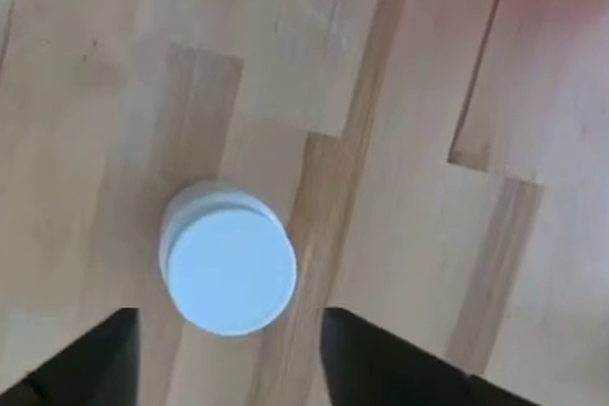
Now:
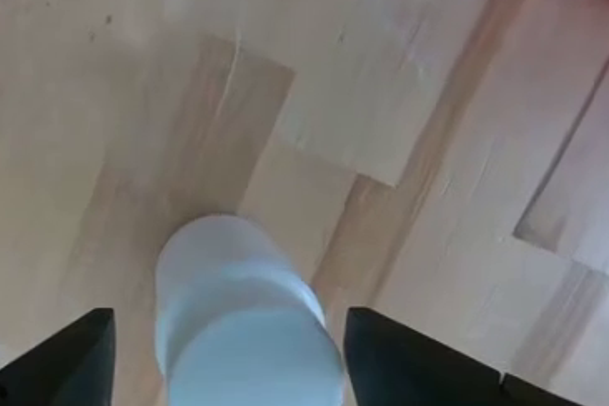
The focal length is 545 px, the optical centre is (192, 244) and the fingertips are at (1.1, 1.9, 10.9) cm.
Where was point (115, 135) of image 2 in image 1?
[112, 133]
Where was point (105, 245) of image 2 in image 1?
[116, 222]
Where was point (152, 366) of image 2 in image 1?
[171, 313]
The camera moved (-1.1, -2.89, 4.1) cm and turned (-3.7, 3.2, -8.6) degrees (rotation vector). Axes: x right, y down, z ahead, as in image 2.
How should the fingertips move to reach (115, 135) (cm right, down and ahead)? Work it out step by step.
Same point in image 1: (112, 133)
Lens distortion: small
Corrected for the turn = (112, 133) rotated by (3.7, -3.2, 8.6) degrees = (100, 81)
Disparity in y = 81 - 135 = -54 px
Pixels from centre = 81 - 244 = -163 px
Depth = (focal length * move down - pixels from centre * move ahead) / disparity = (545 * (-2.89) - (-163) * 4.1) / (-54) = (-1575.05 - (-668.3)) / (-54) = -906.75 / (-54) = 16.8 cm
Right of the camera = (x - centre x) * depth / focal length = (115 - 192) * 16.8 / 545 = -2.4 cm
Down from the camera = (y - centre y) * depth / focal length = (135 - 244) * 16.8 / 545 = -3.4 cm
From the fingertips = (right, down, depth) - fingertips = (-2.4, -3.4, 16.8) - (1.1, 1.9, 10.9) = (-3.5, -5.3, 5.9) cm
Between the fingers? no
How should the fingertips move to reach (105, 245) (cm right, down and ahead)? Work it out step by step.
Same point in image 1: (116, 222)
Lens distortion: small
Corrected for the turn = (116, 222) rotated by (3.7, -3.2, 8.6) degrees = (91, 173)
Disparity in y = 173 - 245 = -72 px
Pixels from centre = 173 - 244 = -71 px
Depth = (focal length * move down - pixels from centre * move ahead) / disparity = (545 * (-2.89) - (-71) * 4.1) / (-72) = (-1575.05 - (-291.1)) / (-72) = -1283.95 / (-72) = 17.8 cm
Right of the camera = (x - centre x) * depth / focal length = (105 - 192) * 17.8 / 545 = -2.8 cm
Down from the camera = (y - centre y) * depth / focal length = (245 - 244) * 17.8 / 545 = 0.0 cm
From the fingertips = (right, down, depth) - fingertips = (-2.8, 0.0, 17.8) - (1.1, 1.9, 10.9) = (-3.9, -1.9, 6.9) cm
Between the fingers? no
